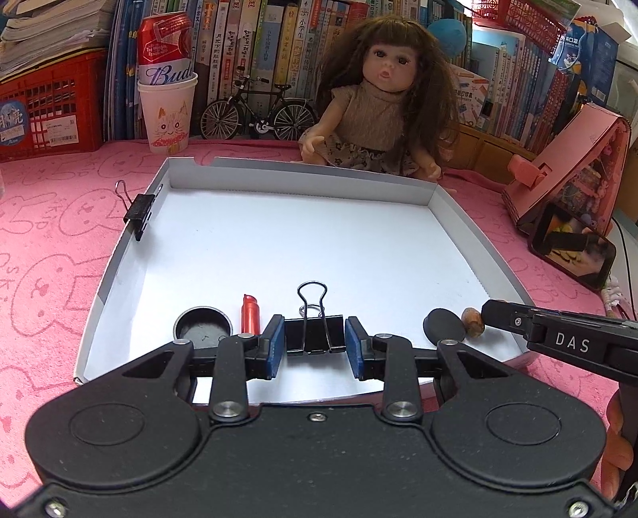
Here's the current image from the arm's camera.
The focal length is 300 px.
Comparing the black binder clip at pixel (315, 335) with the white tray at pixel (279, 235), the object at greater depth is the white tray.
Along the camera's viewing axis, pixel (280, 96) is 389mm out.
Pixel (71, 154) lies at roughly 306mm from the camera.
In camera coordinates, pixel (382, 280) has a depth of 233mm.
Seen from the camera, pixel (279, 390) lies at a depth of 149mm.
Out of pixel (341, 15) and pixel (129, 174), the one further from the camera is pixel (341, 15).
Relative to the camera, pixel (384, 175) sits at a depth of 314mm.
